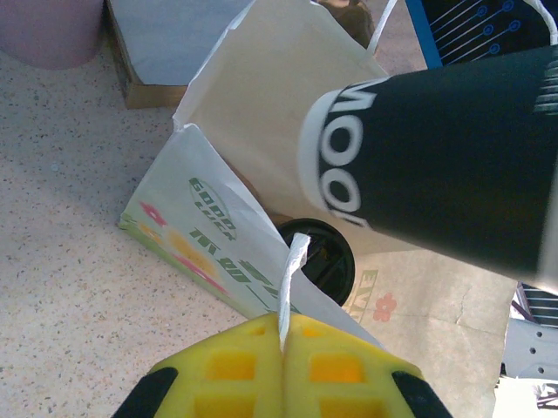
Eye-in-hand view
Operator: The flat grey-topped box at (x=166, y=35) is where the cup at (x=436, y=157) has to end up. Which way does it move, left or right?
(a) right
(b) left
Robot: b
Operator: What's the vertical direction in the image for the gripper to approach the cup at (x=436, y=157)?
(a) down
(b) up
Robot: b
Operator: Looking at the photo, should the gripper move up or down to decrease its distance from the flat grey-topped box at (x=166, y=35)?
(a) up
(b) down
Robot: a
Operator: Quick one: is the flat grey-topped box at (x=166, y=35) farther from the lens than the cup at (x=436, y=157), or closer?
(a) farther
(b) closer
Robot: a
